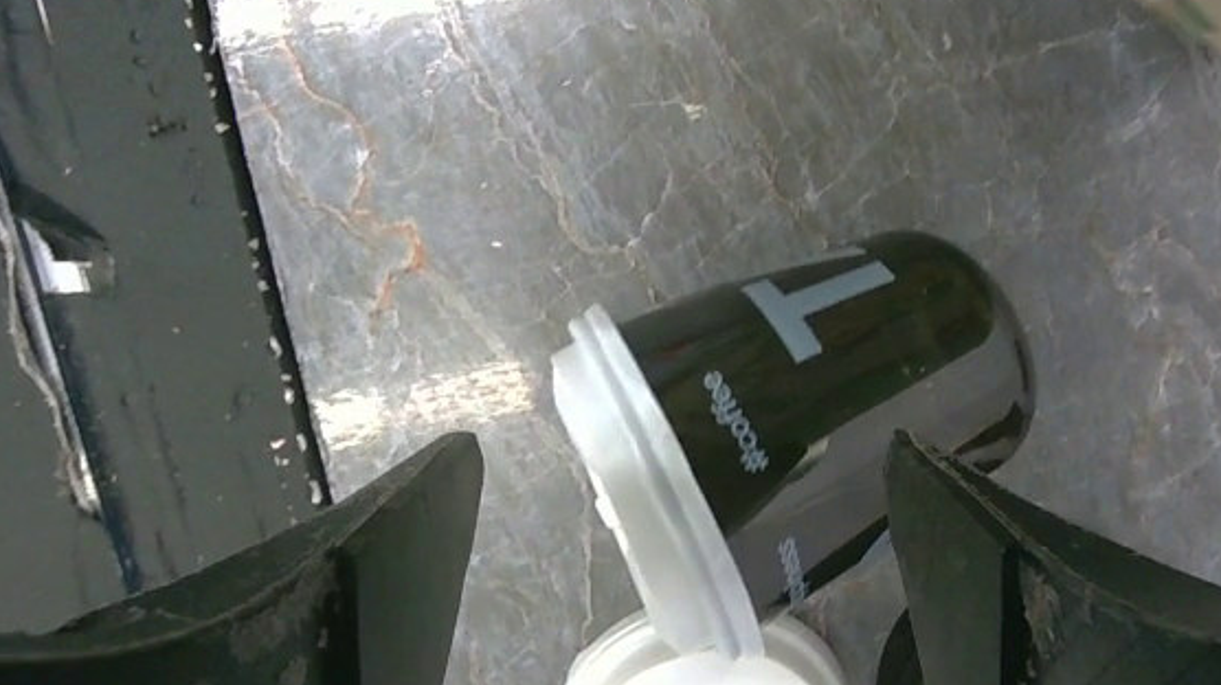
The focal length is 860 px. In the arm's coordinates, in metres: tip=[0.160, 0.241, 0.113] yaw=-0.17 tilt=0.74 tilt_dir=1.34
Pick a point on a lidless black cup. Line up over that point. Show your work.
Lidless black cup: pixel (782, 378)
Where the gripper would land: (680, 441)
Offset right in the image ~ 0.022 m
Offset up in the image ~ 0.010 m
Image right, in the arm's axes = (cos(yaw), sin(yaw)) = (cos(-0.17), sin(-0.17)) = (0.986, -0.169)
Image up, in the arm's axes = (-sin(yaw), cos(yaw)) = (0.169, 0.986)
Move = offset right * image right + offset up * image up = 0.022 * (0.986, -0.169) + 0.010 * (0.169, 0.986) = (0.023, 0.006) m
Target = tip + move = (0.160, 0.241) + (0.023, 0.006) = (0.183, 0.247) m
Distance to move = sqrt(0.023**2 + 0.006**2) = 0.024 m
Already lined up (within 0.02 m)? 0.024 >= 0.02, so no
